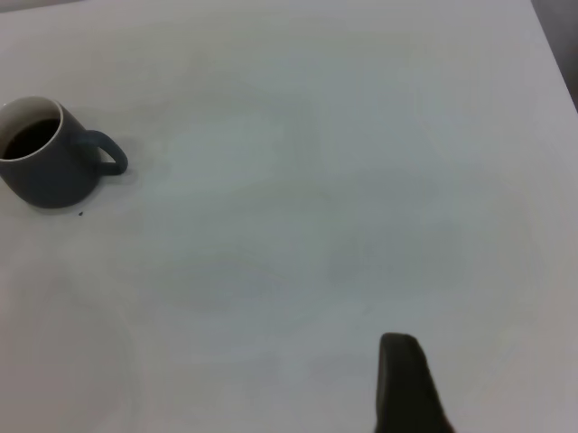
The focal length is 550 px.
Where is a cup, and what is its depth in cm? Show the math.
Pixel: (45, 176)
Edge pixels: (22, 199), (76, 119)
Size in the image = √((76 − 22)² + (199 − 119)²) = 97 px
Real size ≈ 9.6 cm
Depth = focal length × real size / size in the image = 550 × 9.6 / 97 = 54.4 cm
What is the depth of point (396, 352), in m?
0.118
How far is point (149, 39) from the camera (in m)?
0.686
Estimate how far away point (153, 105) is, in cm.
63.2
